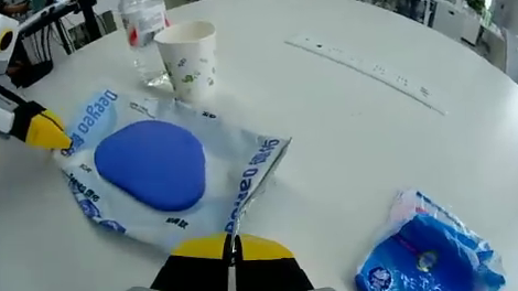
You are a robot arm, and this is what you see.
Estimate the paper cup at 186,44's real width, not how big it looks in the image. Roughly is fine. 2 inches.
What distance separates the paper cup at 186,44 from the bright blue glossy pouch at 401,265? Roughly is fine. 11 inches.
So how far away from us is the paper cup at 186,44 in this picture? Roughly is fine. 9 inches.
